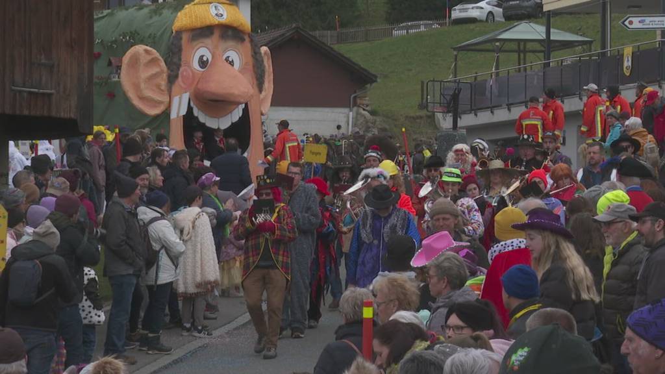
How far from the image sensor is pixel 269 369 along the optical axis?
11344 millimetres

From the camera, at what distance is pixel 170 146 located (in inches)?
770

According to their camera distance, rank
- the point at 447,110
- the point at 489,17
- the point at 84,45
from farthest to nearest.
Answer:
the point at 489,17, the point at 447,110, the point at 84,45

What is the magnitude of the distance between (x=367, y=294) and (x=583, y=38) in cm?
2891

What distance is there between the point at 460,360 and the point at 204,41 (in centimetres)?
1493

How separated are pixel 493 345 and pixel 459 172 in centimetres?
704

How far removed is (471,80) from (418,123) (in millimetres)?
3879

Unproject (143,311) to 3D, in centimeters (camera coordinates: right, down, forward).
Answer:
(-198, 130, 1302)

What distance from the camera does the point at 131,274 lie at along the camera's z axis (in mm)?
11250

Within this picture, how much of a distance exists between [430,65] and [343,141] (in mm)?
32743

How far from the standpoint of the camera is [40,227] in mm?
9445

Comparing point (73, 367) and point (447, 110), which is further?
point (447, 110)

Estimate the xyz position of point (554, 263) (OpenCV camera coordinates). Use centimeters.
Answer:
(140, 49, 790)

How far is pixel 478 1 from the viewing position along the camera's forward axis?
2911 inches

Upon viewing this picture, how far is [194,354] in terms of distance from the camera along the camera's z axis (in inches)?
473

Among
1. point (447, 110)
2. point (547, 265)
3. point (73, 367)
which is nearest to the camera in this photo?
point (73, 367)

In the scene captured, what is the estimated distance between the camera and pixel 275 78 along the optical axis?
43938mm

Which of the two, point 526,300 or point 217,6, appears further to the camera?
point 217,6

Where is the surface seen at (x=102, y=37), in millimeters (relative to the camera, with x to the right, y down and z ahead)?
(-4428, -2875, 24078)

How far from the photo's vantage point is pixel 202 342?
12.5 metres

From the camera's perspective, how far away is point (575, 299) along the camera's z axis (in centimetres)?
781

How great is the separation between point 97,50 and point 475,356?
19623 millimetres

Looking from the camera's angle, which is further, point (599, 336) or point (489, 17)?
point (489, 17)
